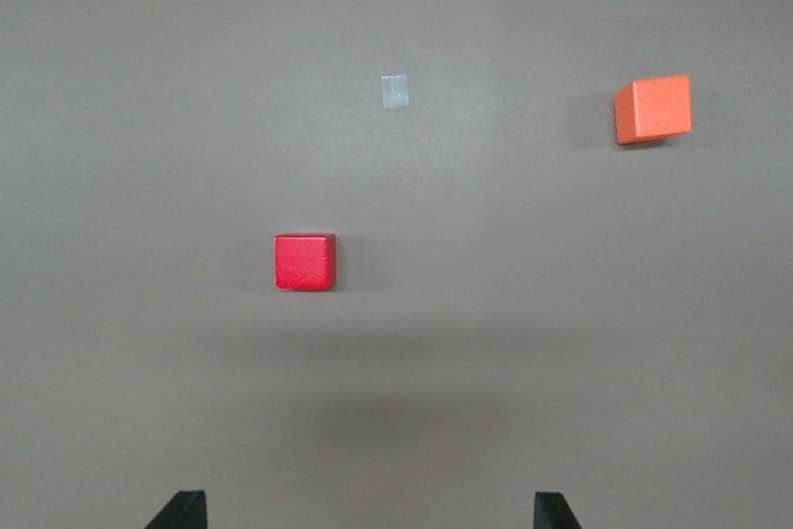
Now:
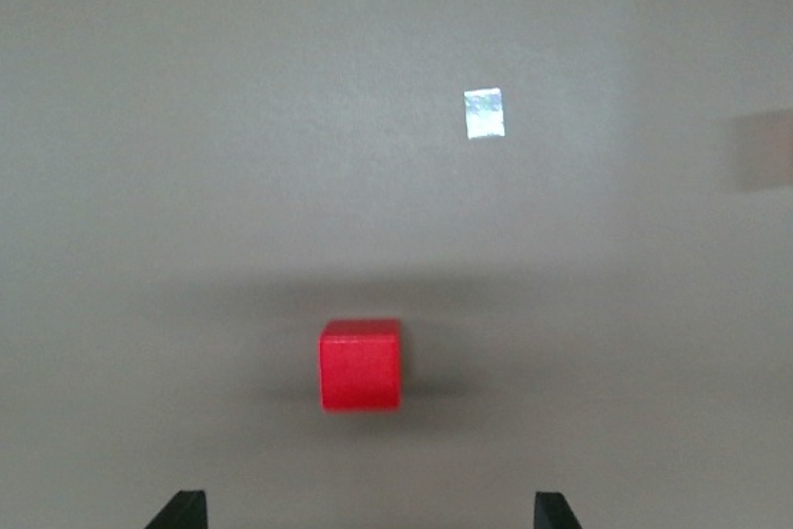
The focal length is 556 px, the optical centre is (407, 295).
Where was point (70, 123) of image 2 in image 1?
[113, 92]
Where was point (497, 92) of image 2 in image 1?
[404, 77]
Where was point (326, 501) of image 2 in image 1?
[282, 368]
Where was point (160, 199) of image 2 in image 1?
[172, 146]
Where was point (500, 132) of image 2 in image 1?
[406, 104]
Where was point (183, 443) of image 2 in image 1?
[181, 322]
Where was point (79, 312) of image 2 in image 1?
[112, 224]
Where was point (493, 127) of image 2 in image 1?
[401, 101]
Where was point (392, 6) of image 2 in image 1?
[332, 18]
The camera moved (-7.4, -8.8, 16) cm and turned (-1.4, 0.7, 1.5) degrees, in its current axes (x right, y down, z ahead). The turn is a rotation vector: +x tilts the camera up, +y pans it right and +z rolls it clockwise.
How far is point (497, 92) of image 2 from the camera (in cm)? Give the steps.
In image 1: (404, 77)
Lens distortion: small
Without the rotation = (404, 77) rotated by (1.4, -0.7, -1.5) degrees = (391, 61)
Shift in x = 391 - 497 = -106 px
Pixels from centre = 391 - 407 = -16 px
Depth = (focal length · move right - pixels from centre · move ahead) / shift = (556 · (-7.4) - (-16) · 16) / (-106) = (-4114.4 - (-256)) / (-106) = -3858.4 / (-106) = 36.4 cm
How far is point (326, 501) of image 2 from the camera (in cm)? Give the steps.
In image 1: (282, 368)
Lens distortion: small
Without the rotation = (282, 368) rotated by (1.4, -0.7, -1.5) degrees = (277, 358)
Shift in y = 358 - 501 = -143 px
Pixels from centre = 358 - 295 = 63 px
Depth = (focal length · move down - pixels from centre · move ahead) / shift = (556 · (-8.8) - 63 · 16) / (-143) = (-4892.8 - 1008) / (-143) = -5900.8 / (-143) = 41.3 cm
